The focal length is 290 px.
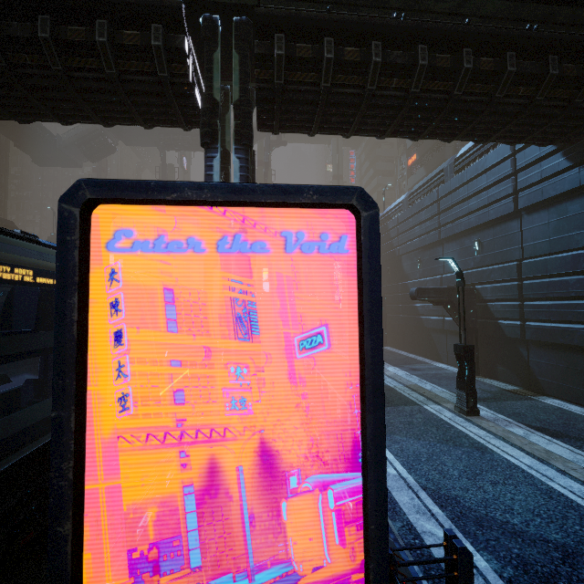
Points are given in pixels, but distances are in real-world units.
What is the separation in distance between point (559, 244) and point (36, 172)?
10093 cm

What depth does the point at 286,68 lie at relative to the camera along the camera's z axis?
8.13 meters

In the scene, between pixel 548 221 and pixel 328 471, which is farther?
pixel 548 221

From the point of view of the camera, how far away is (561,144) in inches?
458

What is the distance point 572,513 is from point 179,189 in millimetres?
8521

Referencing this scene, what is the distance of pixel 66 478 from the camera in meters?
2.01

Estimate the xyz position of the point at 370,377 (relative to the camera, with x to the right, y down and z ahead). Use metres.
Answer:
(0.61, 0.66, 2.25)

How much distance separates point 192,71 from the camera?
8492 millimetres

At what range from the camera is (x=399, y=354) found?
77.4 feet

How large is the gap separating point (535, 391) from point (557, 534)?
10.5 m

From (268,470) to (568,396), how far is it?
12.5m

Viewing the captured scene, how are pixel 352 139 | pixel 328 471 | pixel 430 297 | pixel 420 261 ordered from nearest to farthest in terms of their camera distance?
pixel 328 471
pixel 430 297
pixel 420 261
pixel 352 139

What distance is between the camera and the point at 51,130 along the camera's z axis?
74.1 m

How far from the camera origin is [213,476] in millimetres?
6824

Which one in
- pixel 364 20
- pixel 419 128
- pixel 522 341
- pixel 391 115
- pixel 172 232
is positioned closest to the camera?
pixel 364 20

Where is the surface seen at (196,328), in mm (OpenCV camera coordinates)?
(-5156, 1949, 15789)

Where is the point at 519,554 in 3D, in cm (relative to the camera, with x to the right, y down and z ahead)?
(359, 413, 460)

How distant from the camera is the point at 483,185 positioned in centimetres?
1578

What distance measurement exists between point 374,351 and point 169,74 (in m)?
9.53

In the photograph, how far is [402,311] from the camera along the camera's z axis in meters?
25.0

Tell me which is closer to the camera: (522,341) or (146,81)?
(146,81)

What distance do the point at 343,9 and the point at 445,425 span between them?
1277 cm

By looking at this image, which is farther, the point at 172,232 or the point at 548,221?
the point at 172,232
